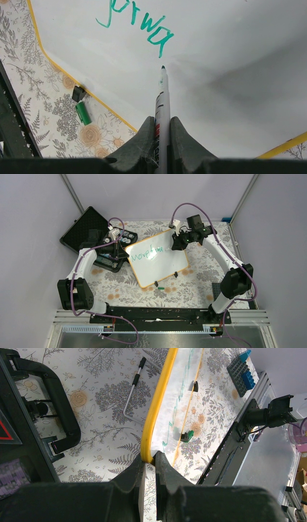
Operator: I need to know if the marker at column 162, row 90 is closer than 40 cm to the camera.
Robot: yes
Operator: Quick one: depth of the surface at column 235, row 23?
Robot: 14.1 cm
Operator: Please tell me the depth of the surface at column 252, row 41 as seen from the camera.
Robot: 14.1 cm
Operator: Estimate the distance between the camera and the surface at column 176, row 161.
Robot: 7.3 cm
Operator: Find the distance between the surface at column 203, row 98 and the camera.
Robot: 20.1 cm
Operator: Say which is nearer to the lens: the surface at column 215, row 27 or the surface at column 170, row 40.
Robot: the surface at column 215, row 27
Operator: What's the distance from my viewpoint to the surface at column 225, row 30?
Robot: 14.9 cm
